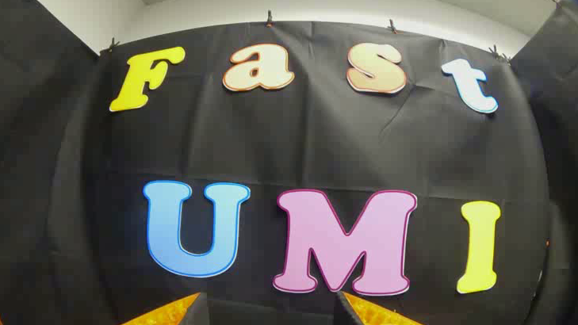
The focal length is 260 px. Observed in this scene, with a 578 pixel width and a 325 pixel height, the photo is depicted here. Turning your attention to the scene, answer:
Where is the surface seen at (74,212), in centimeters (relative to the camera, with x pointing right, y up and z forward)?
(-70.7, -16.9, 59.9)

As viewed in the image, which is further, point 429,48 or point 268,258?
point 429,48

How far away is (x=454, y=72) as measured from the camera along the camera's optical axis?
0.728 metres

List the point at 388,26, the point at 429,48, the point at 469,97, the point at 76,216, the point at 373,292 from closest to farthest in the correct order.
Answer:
1. the point at 373,292
2. the point at 76,216
3. the point at 469,97
4. the point at 429,48
5. the point at 388,26

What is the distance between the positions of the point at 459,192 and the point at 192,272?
779mm

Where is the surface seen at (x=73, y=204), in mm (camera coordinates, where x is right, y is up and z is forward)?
(-710, -139, 603)

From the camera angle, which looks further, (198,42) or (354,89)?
(198,42)

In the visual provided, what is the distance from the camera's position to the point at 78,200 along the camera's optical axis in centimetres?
61.7

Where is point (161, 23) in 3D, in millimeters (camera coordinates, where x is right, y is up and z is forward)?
(-608, 819, 975)

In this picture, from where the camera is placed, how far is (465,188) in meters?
0.590

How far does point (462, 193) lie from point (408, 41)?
655 millimetres

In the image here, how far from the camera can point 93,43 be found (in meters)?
0.790

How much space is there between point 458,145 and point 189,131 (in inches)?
32.01

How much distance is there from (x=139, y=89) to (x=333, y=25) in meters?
0.776

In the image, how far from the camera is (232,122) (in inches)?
28.42

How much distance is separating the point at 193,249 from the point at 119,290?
1.170ft

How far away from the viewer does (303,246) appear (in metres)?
0.589

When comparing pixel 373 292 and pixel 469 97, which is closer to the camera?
pixel 373 292

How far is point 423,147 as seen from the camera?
64.5cm

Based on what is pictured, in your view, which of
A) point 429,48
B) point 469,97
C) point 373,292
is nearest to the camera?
point 373,292

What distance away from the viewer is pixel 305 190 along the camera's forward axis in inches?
25.04

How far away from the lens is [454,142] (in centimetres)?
64.0

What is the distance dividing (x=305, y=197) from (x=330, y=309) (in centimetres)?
33.8
